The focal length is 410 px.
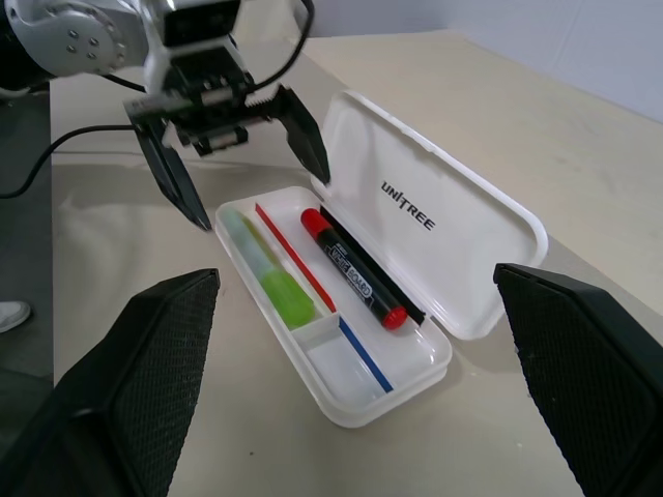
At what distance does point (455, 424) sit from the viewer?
0.763 feet

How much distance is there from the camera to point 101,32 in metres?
0.269

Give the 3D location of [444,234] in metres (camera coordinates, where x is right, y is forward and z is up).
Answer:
(0.080, 0.272, 0.009)

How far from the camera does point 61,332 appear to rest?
25.7 cm

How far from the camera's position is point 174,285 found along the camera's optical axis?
83 millimetres

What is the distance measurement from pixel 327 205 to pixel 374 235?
0.058 metres

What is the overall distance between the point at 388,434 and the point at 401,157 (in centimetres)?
18.0

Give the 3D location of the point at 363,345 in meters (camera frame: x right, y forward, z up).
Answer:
(0.024, 0.261, -0.062)

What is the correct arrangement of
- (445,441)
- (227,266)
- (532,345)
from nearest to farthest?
(532,345), (445,441), (227,266)

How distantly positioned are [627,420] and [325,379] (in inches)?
7.88

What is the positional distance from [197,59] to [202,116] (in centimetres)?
3.4

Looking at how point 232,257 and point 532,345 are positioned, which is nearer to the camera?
point 532,345

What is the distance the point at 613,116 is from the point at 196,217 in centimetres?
63.8

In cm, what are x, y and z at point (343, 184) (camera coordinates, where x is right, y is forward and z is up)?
(1.5, 34.2, 5.3)

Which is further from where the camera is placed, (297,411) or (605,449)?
(297,411)

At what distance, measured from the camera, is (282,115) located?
283mm

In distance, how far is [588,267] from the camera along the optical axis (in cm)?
34.5

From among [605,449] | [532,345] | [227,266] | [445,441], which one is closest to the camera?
[605,449]

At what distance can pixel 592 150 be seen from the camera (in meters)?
0.504

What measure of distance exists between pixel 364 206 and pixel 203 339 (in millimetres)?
248

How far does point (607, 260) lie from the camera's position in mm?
354

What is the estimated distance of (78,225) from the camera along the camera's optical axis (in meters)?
0.331
